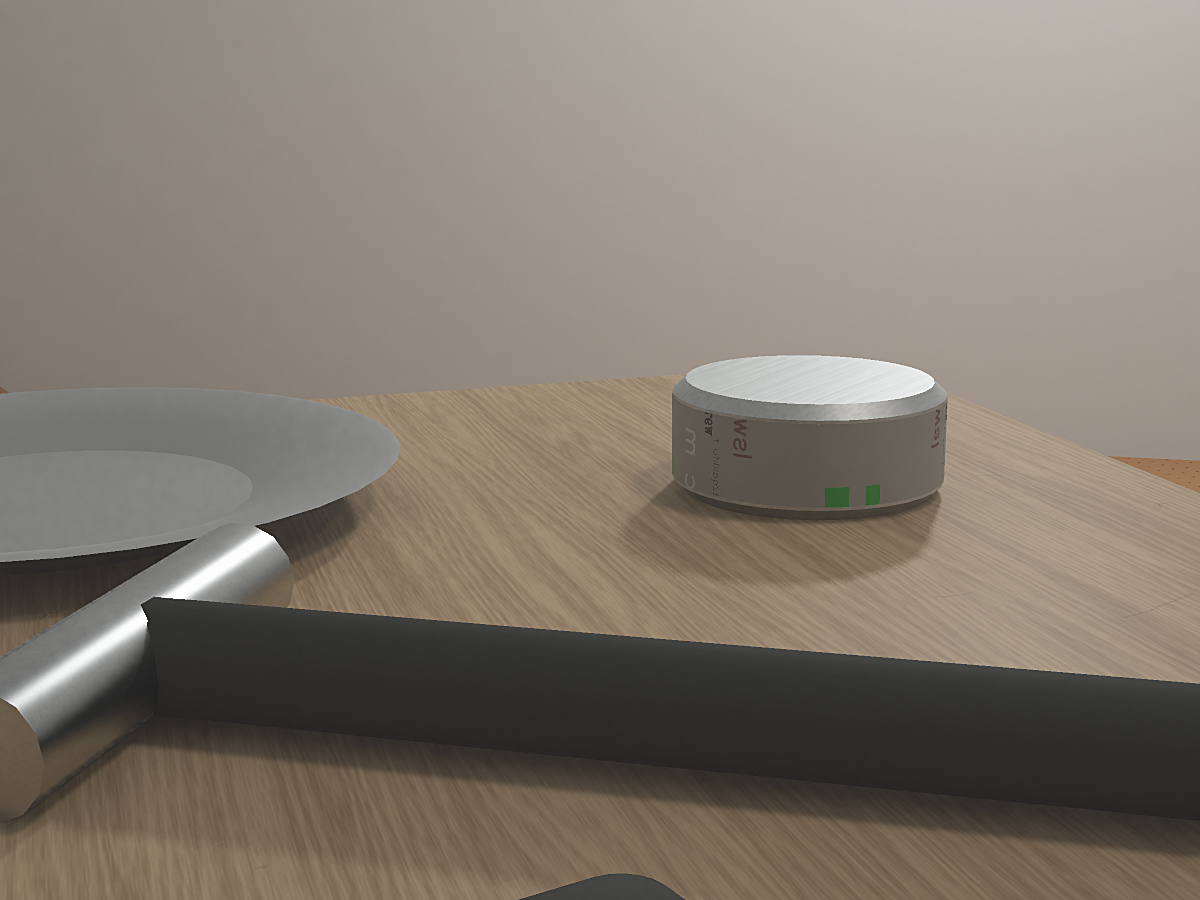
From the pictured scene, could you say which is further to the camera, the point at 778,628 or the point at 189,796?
the point at 778,628

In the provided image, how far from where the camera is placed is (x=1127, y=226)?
3351mm

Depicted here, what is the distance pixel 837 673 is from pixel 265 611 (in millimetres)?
118

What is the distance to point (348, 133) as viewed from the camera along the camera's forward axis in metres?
3.662

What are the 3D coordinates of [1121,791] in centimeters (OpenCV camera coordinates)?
(9.3, 6.1, 31.4)

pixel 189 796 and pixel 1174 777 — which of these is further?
pixel 189 796

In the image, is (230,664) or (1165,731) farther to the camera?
(230,664)

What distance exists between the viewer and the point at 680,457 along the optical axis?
0.540 m

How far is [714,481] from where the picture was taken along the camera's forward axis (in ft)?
1.722

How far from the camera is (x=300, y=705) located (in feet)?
1.153

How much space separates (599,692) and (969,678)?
0.069 m

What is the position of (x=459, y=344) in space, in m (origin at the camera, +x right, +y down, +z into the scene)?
(-0.297, -0.223, 3.714)

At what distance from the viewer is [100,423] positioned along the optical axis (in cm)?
60.2

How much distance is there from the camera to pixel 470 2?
3.539 m

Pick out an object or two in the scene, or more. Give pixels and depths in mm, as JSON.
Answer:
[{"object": "can", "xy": [809, 436], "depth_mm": 508}]

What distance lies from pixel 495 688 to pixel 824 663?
0.208 ft

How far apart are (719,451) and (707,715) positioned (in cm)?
19.8

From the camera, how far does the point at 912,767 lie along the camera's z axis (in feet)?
1.058
